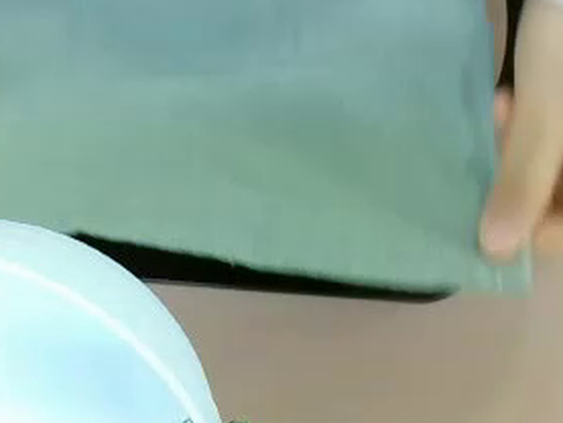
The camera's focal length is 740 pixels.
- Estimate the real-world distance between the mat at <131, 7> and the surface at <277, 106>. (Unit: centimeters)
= 10
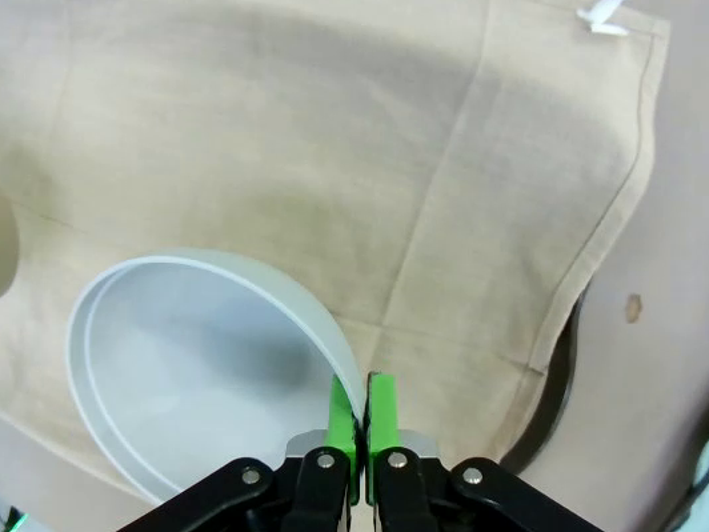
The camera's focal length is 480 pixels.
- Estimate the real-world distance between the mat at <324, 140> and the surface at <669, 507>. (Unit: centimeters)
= 32
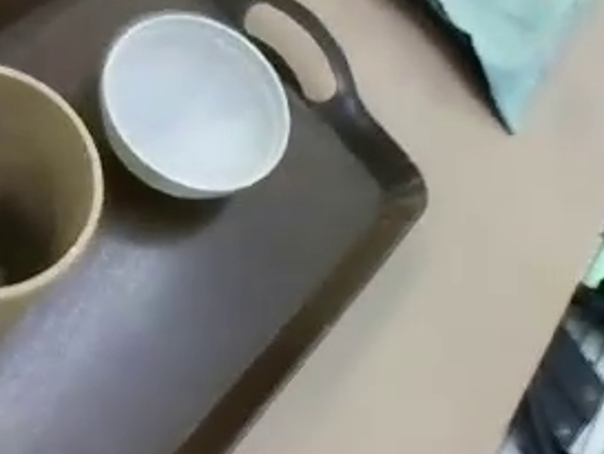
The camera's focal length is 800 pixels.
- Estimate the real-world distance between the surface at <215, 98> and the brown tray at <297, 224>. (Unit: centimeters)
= 10
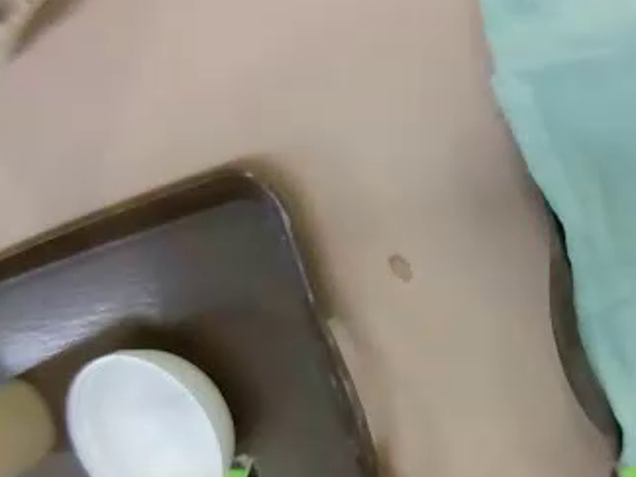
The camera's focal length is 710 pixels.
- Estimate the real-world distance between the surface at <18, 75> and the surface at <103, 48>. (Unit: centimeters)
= 8
